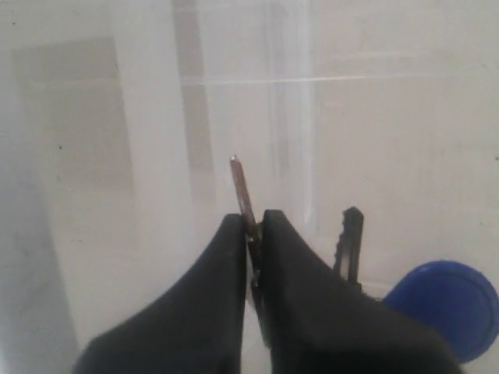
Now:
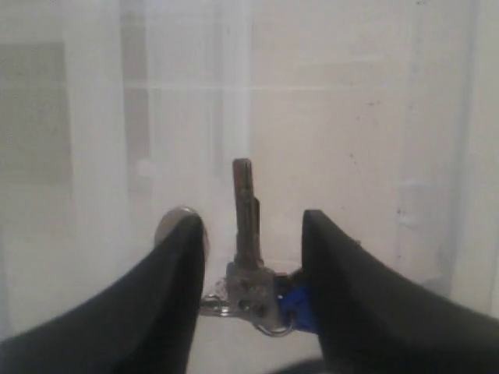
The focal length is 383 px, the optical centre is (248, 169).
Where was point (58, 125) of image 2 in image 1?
[118, 130]
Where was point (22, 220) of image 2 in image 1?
[90, 228]
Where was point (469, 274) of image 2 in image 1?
out of view
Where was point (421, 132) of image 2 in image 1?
out of view
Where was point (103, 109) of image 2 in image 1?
[161, 111]
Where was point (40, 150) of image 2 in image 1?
[103, 157]
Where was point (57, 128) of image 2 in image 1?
[117, 133]
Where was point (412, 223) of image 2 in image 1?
out of view
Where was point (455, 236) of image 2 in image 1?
out of view
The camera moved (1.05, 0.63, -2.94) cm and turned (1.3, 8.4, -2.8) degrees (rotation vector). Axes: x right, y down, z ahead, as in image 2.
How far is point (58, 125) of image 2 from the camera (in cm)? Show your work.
Match in image 1: (118, 130)
Lens distortion: small
With the camera's turn undone = (118, 130) rotated by (-1.3, -8.4, 2.8) degrees = (54, 128)
Parallax in x = 54 - 58 = -4 px, too small to triangulate
Depth ≈ 36.1 cm
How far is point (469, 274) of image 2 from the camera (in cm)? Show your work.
Match in image 1: out of view, so can't triangulate
Depth ≈ 25.7 cm
